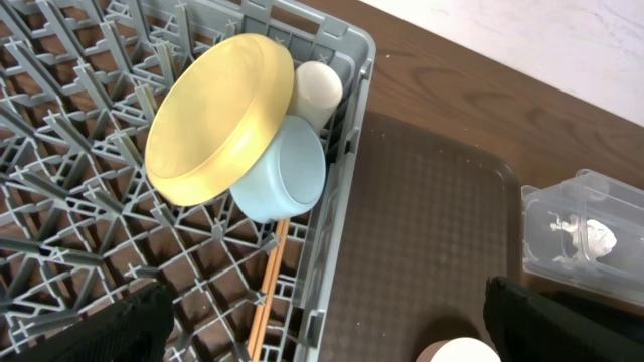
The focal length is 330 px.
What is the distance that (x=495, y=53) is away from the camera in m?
0.594

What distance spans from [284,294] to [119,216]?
19.2 centimetres

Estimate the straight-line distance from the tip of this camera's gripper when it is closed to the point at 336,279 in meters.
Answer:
0.314

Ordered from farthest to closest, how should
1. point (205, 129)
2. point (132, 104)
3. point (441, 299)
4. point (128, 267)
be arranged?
point (441, 299)
point (132, 104)
point (128, 267)
point (205, 129)

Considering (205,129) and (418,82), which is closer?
(205,129)

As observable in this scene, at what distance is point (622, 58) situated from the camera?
1.811ft

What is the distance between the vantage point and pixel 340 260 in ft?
1.330

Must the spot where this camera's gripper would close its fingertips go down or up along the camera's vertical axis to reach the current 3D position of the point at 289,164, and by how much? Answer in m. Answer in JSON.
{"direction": "up", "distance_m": 0.050}

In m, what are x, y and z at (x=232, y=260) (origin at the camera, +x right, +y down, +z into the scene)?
(-0.101, 0.087, 0.358)

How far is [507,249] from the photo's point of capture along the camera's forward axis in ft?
1.594

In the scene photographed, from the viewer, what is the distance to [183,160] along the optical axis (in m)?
0.274

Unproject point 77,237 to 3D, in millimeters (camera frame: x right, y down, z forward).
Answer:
(-246, 56, 322)

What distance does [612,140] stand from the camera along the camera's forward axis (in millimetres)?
642

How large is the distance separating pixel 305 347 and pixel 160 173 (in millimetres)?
201

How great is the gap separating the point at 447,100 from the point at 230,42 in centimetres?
37.1

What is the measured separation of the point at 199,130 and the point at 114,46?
165 millimetres

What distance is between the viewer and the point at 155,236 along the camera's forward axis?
0.347 metres

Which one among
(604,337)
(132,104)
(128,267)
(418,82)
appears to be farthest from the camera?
(418,82)

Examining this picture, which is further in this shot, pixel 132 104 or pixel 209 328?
pixel 132 104

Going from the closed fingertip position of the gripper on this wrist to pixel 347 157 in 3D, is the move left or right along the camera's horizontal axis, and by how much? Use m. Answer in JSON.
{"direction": "right", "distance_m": 0.025}

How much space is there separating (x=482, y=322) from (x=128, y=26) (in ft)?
1.979

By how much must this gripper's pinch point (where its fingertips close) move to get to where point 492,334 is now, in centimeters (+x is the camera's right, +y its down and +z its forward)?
(4.9, 1.0, -0.3)

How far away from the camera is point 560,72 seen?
0.603 m

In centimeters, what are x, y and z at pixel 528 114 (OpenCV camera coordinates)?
(37.2, -12.3, 59.2)

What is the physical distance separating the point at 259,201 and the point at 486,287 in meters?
0.350

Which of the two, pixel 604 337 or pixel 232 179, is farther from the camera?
pixel 232 179

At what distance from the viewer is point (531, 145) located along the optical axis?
56.9 cm
